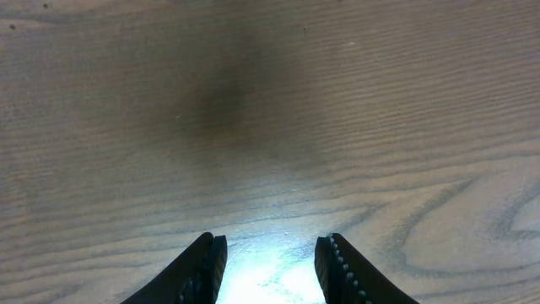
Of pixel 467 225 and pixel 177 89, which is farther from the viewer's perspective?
pixel 467 225

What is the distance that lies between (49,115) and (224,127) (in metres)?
0.119

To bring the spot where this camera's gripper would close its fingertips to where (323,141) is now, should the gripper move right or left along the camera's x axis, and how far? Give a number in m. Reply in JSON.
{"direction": "right", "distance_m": 0.040}

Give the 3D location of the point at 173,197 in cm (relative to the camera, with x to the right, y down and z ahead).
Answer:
(-7.0, 3.1, 19.3)

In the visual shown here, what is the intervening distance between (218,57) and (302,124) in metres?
0.079

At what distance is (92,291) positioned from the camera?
184 mm

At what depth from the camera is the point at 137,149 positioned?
19.2 cm

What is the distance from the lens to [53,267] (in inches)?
7.17

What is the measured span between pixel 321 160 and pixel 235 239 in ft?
0.279

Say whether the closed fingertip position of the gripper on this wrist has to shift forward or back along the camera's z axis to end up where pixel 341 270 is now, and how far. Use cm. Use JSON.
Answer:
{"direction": "back", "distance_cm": 1.8}

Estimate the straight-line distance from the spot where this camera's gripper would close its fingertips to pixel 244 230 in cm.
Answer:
10.6

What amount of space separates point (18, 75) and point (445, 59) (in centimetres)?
31.9

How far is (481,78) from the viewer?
22.5 centimetres

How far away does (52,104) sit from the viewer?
0.613 feet

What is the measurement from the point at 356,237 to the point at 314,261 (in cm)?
3.7

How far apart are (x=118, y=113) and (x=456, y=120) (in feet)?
0.851

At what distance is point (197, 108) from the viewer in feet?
0.649

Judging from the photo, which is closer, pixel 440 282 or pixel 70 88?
pixel 70 88

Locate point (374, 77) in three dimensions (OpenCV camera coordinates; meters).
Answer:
(0.080, -0.059, 0.214)

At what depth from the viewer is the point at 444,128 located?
21.9cm

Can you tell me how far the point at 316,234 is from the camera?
0.666ft

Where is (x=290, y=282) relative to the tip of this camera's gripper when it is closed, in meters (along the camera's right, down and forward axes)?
(0.015, 0.061, 0.104)

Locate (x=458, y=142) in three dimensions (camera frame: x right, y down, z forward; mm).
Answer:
(151, -8, 220)

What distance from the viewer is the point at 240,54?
0.203 metres
